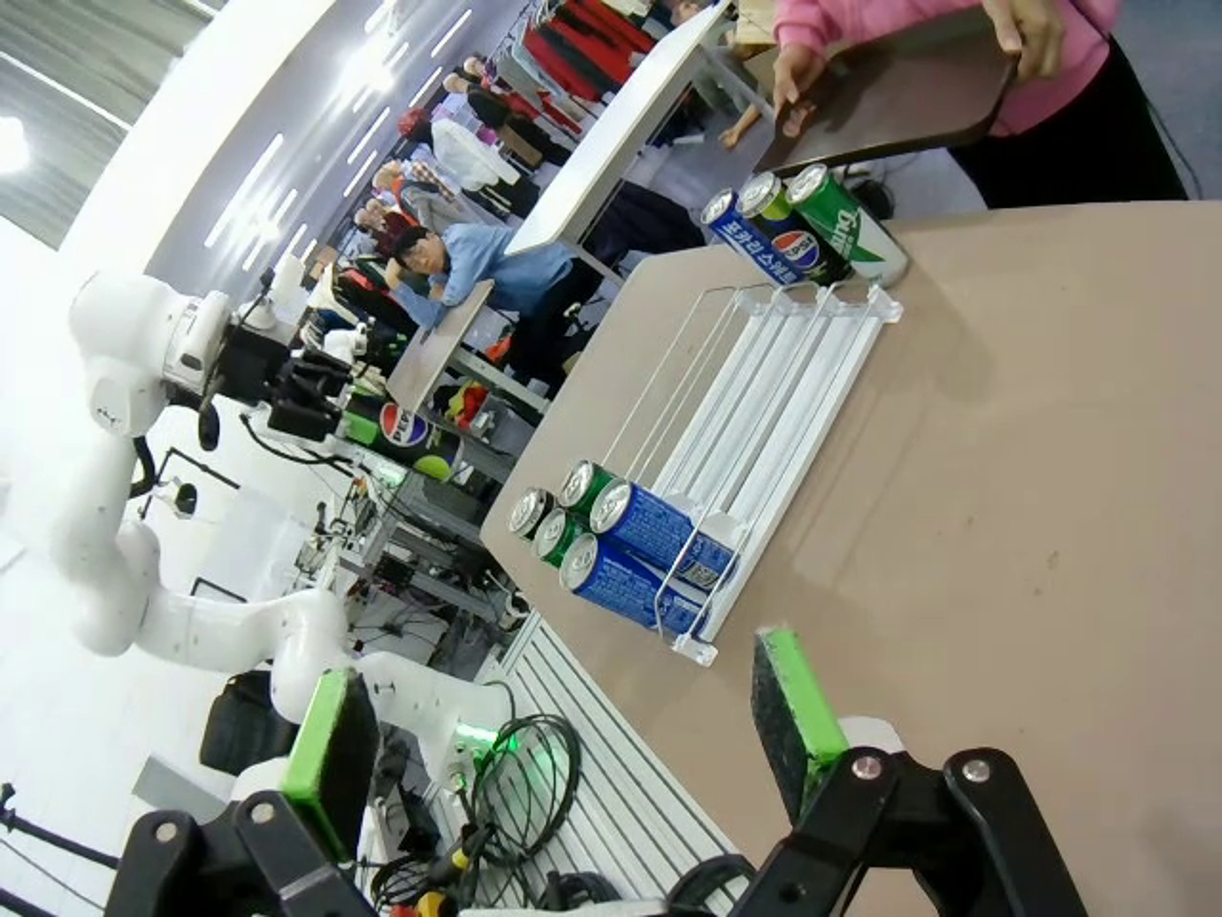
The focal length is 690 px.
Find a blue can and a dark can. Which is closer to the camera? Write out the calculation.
Blue can: pixel (638, 520), depth ≈ 56.3 cm
Dark can: pixel (760, 199), depth ≈ 64.9 cm
Compare the depths: 56.3 < 64.9
Answer: blue can
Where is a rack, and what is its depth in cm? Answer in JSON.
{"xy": [732, 444], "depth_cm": 72.0}
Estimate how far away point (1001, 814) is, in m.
0.080
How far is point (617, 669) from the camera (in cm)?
69.9
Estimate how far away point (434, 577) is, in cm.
285.3
